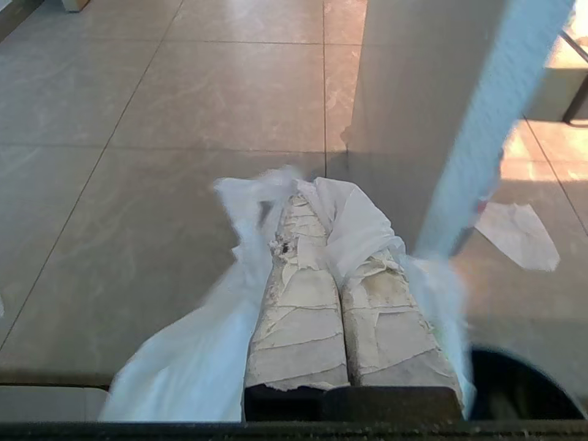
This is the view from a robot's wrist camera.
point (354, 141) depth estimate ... 98.4 centimeters.
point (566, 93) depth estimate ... 132.0 centimeters.
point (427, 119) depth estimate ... 38.5 centimeters.
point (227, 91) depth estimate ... 129.4 centimeters.
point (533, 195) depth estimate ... 103.6 centimeters.
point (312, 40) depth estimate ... 151.9 centimeters.
